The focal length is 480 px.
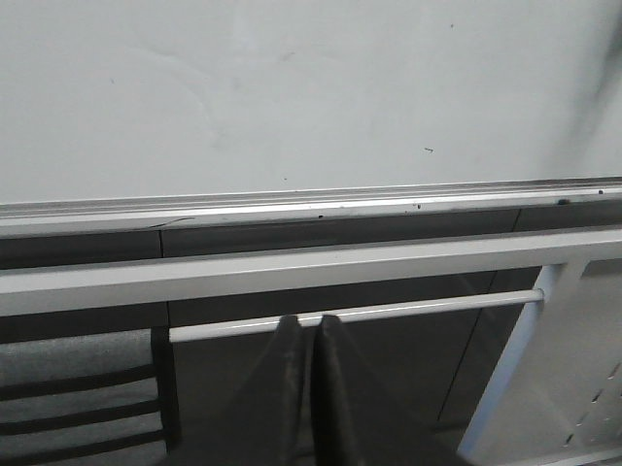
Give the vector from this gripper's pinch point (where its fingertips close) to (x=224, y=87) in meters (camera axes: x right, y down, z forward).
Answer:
(-0.042, -0.094, 0.117)

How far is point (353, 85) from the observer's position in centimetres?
24.7

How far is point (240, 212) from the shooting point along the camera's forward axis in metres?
0.271

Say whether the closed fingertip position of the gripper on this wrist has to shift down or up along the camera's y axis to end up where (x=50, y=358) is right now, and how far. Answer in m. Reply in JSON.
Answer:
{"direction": "down", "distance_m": 0.058}

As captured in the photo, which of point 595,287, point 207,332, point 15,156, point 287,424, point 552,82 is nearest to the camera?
point 287,424

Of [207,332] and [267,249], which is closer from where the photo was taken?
[267,249]

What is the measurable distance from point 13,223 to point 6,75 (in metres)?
0.077

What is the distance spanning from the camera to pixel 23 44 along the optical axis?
20.5cm

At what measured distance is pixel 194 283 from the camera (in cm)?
29.5

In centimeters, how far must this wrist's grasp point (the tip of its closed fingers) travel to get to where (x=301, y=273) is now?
19.3

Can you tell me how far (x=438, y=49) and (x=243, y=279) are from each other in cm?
17.4

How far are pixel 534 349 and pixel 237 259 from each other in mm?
292

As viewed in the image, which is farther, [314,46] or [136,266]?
[136,266]

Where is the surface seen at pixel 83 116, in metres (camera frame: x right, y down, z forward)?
(-0.107, -0.046, 0.227)

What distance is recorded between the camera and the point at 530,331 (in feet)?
1.358

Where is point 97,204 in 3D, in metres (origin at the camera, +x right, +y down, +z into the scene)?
(-0.113, -0.005, 0.255)

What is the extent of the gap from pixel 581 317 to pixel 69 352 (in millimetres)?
415

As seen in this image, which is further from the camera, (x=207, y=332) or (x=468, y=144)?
(x=207, y=332)

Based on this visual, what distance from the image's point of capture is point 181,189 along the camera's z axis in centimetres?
26.0

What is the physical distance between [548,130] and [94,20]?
0.831 feet

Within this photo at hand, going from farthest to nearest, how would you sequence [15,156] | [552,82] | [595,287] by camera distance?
[595,287], [552,82], [15,156]

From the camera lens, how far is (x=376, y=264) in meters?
0.319

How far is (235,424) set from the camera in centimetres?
6.9

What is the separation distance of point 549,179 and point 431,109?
10.8 centimetres

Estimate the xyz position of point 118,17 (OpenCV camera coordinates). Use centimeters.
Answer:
(-8.3, -8.4, 20.6)

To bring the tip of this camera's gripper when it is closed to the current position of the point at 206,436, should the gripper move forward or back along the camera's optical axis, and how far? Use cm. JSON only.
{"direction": "back", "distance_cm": 5.0}

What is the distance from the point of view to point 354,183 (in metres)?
0.283
